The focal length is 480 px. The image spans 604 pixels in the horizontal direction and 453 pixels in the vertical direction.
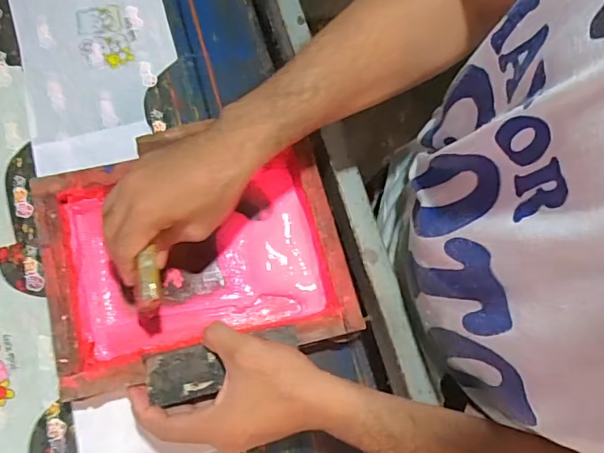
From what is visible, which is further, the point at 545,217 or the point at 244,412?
the point at 244,412

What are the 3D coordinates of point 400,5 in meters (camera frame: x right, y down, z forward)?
(0.072, -0.162, 0.359)

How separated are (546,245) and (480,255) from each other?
0.177 feet

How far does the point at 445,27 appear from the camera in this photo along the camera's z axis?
36.5cm

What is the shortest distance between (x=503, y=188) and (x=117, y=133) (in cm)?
37.9

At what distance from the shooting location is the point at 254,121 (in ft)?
1.228

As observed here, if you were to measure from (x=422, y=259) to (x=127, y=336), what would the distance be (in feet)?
0.910

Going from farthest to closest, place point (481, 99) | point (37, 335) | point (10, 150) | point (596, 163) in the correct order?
point (10, 150), point (37, 335), point (481, 99), point (596, 163)

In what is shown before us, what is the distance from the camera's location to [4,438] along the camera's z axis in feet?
1.347

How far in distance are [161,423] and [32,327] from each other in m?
0.175

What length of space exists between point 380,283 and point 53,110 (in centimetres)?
39.4

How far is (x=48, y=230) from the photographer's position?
0.422 meters

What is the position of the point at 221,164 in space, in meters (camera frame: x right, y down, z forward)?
(-0.063, -0.048, 0.371)

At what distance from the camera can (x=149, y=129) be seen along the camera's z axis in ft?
1.660

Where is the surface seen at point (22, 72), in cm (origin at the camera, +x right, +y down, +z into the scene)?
(-31.3, -17.2, 51.5)

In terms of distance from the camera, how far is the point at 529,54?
27.4 cm

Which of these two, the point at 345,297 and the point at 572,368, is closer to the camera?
the point at 572,368

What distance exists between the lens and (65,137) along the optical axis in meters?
0.494

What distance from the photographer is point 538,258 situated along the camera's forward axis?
273 mm

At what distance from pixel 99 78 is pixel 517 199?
17.45 inches

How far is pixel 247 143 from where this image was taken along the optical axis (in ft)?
1.225

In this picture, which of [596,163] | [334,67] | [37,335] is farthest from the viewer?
[37,335]

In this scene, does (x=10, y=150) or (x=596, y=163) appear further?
(x=10, y=150)
